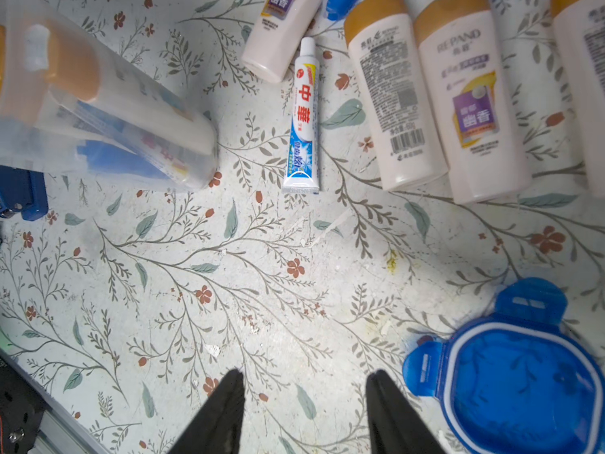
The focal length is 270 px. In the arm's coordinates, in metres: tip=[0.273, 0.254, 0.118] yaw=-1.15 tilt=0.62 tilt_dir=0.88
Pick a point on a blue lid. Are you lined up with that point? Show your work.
Blue lid: pixel (521, 383)
Going straight down, the gripper lands at: (355, 318)
Offset right in the image ≈ 0.101 m
Offset up in the image ≈ -0.029 m
Image right, in the arm's axes = (cos(yaw), sin(yaw)) = (cos(-1.15), sin(-1.15)) = (0.408, -0.913)
Image up, in the arm's axes = (-sin(yaw), cos(yaw)) = (0.913, 0.408)
Move = offset right * image right + offset up * image up = 0.101 * (0.408, -0.913) + (-0.029) * (0.913, 0.408) = (0.015, -0.104) m
Goal = tip + move = (0.273, 0.254) + (0.015, -0.104) = (0.288, 0.150) m
Length of the move = sqrt(0.015^2 + (-0.104)^2) = 0.105 m
Lined up (within 0.02 m)? 0.105 >= 0.02, so no
